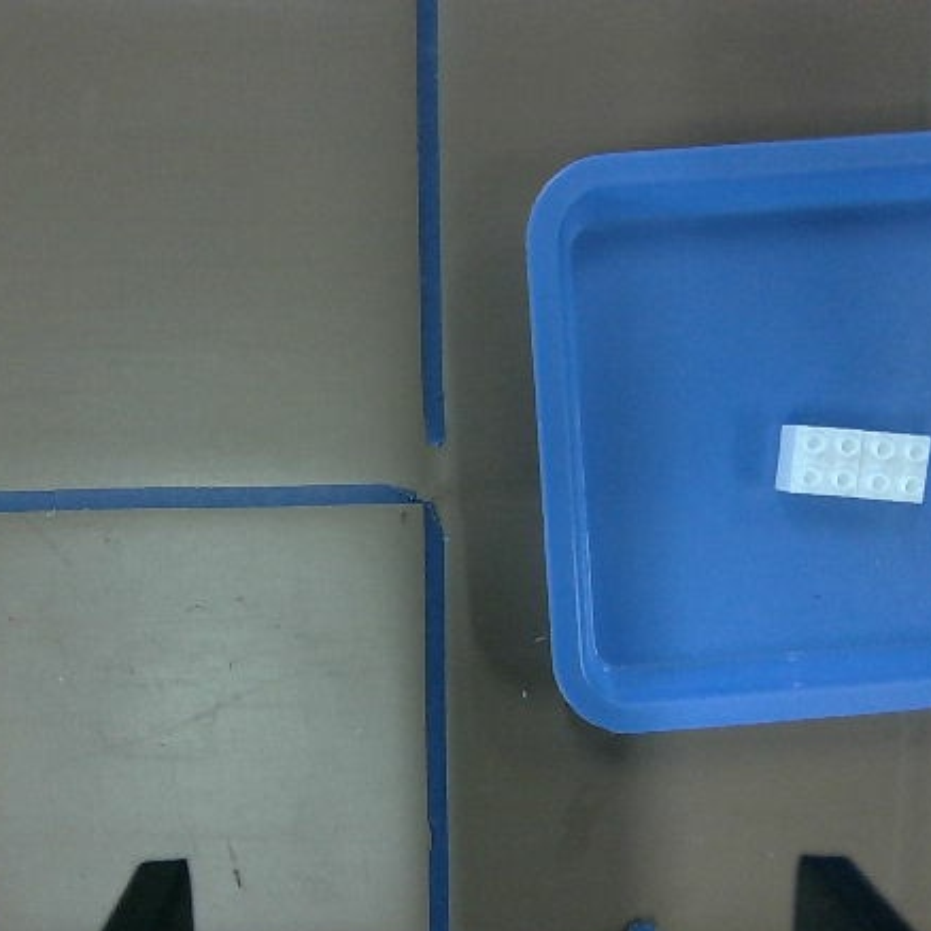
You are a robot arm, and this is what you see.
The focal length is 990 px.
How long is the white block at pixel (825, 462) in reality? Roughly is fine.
I'd guess 7 cm.
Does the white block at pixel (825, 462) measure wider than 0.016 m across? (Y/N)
Y.
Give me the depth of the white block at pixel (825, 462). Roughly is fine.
Depth: 46 cm.
